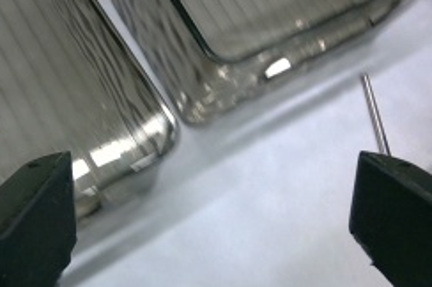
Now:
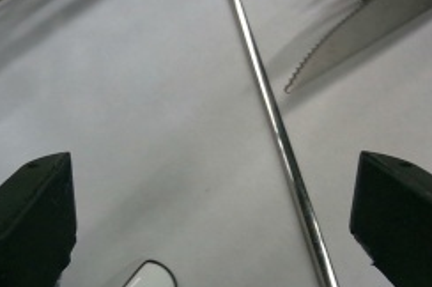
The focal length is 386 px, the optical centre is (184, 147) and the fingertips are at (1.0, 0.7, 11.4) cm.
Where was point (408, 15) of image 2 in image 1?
out of view
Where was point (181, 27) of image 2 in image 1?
[342, 151]
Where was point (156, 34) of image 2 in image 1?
[325, 154]
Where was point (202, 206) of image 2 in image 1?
out of view
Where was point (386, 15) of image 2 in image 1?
out of view
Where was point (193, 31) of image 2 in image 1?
[350, 155]
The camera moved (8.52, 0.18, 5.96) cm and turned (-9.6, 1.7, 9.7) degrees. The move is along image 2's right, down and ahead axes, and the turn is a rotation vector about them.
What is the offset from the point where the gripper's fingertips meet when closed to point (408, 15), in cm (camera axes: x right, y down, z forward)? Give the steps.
Same point in image 1: out of view, so can't triangulate
Estimated depth ~ 16.7 cm
Right of the camera = (x - centre x) * depth / focal length = (408 - 184) * 16.7 / 386 = 9.7 cm
Down from the camera = (y - centre y) * depth / focal length = (15 - 147) * 16.7 / 386 = -5.7 cm
From the fingertips = (right, down, depth) - fingertips = (9.7, -5.7, 16.7) - (1.0, 0.7, 11.4) = (8.7, -6.4, 5.3) cm
If I closed now, would that point be between the fingertips? no
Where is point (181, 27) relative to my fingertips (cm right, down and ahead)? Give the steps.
Same point in image 1: (342, 151)
Lens distortion: small
Without the rotation = (342, 151) rotated by (9.6, -1.7, -9.7) degrees = (324, 60)
Shift in x = 324 - 181 = 143 px
Pixels from centre = 324 - 184 = 140 px
Depth = (focal length * move right - pixels from centre * move ahead) / shift = (386 * 8.52 - 140 * 5.96) / 143 = (3288.72 - 834.4) / 143 = 2454.32 / 143 = 17.2 cm
Right of the camera = (x - centre x) * depth / focal length = (181 - 184) * 17.2 / 386 = -0.1 cm
Down from the camera = (y - centre y) * depth / focal length = (27 - 147) * 17.2 / 386 = -5.3 cm
From the fingertips = (right, down, depth) - fingertips = (-0.1, -5.3, 17.2) - (1.0, 0.7, 11.4) = (-1.1, -6.0, 5.8) cm
If I closed now, would that point be between the fingertips? no
